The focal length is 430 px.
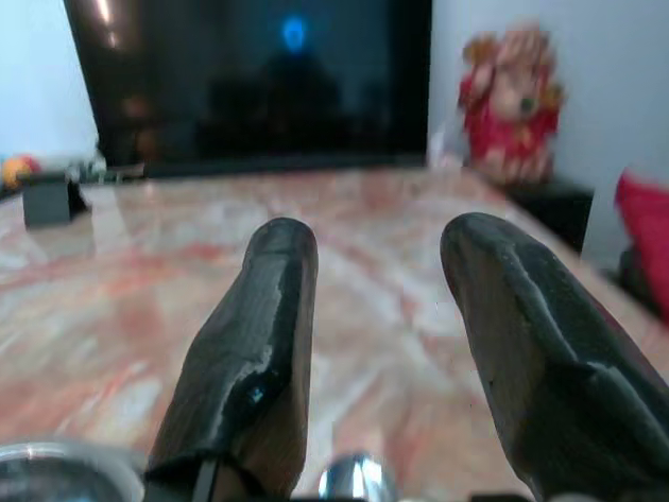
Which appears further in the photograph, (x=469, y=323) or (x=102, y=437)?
(x=102, y=437)

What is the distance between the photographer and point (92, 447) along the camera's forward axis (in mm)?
192

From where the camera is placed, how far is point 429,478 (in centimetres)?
22.3

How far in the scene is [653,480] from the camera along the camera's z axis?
0.054 metres

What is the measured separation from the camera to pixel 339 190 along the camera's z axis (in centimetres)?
74.3

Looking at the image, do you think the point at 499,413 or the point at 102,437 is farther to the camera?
the point at 102,437

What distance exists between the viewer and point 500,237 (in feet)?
0.265

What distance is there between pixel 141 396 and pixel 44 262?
12.83 inches

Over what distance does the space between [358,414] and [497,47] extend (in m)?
1.327

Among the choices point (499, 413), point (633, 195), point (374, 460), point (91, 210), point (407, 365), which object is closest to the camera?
point (499, 413)

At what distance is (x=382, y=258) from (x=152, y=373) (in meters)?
0.255

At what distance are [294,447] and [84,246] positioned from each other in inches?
22.81

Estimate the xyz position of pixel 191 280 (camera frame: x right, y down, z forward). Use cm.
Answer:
(-14.8, 3.1, 44.5)

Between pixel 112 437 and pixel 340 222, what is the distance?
15.23 inches

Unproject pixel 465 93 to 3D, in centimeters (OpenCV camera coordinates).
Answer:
(39.6, -47.3, 128.3)

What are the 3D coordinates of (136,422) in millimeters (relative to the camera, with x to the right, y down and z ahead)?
(-124, 108, 267)

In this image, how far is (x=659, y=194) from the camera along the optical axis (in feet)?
2.775

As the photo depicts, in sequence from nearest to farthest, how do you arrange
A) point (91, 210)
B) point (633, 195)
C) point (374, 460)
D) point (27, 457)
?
point (27, 457), point (374, 460), point (91, 210), point (633, 195)

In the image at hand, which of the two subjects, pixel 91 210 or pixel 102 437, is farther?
pixel 91 210

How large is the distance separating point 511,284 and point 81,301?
445mm

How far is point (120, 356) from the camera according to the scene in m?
0.333

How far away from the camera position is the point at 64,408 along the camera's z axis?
0.283 meters

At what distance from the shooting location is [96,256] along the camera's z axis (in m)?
0.522
